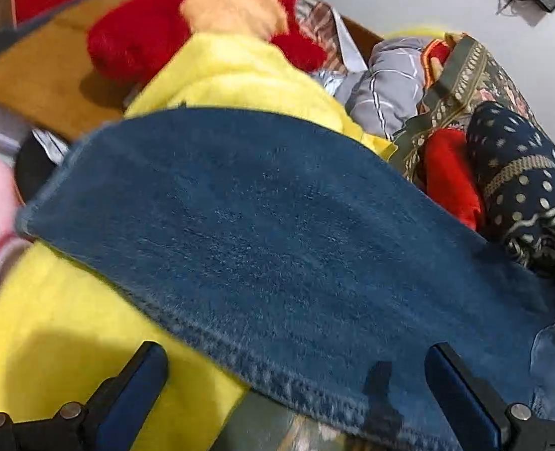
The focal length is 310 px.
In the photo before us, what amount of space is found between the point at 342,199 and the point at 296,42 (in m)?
0.28

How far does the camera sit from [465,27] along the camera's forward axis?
0.92 meters

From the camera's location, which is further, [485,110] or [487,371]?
[485,110]

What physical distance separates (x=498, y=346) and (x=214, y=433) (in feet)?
0.65

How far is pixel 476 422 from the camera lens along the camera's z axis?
61mm

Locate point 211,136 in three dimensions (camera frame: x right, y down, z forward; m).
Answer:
(-0.039, -0.052, 0.174)

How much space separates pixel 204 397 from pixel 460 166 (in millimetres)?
295

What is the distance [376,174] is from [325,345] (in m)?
0.11

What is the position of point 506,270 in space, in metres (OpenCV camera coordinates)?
(0.178, 0.030, 0.191)

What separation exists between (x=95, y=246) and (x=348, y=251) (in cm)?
12.1

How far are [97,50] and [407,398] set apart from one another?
0.34m

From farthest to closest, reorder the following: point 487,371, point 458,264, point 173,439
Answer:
point 458,264
point 487,371
point 173,439

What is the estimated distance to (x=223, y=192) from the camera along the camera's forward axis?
0.505 feet

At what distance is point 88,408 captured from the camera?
6.3cm

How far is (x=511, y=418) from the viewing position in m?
0.05

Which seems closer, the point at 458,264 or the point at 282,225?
the point at 282,225

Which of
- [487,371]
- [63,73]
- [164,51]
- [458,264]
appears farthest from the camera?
[63,73]

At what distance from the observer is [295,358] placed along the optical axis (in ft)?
0.37

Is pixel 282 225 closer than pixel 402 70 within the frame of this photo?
Yes

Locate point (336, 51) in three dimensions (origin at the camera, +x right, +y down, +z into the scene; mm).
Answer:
(143, -456, 705)

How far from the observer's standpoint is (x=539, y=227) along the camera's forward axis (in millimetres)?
165

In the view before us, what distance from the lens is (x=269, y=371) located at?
0.11m

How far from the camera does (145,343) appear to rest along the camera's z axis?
9.4 centimetres
